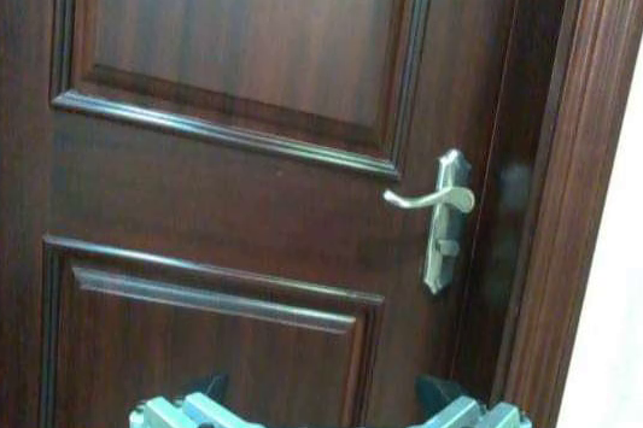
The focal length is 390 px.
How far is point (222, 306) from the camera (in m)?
0.544
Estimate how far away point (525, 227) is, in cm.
46.4
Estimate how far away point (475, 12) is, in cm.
51.8
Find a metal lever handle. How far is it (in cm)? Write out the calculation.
Position in the image: (457, 197)
Edge pixels: (385, 200), (474, 200)
Size in pixels = 474 - 385 = 89 px
True size: about 11.7 cm
Distance = focal length * true size / size in pixels = 390 * 11.7 / 89 = 51.3 cm
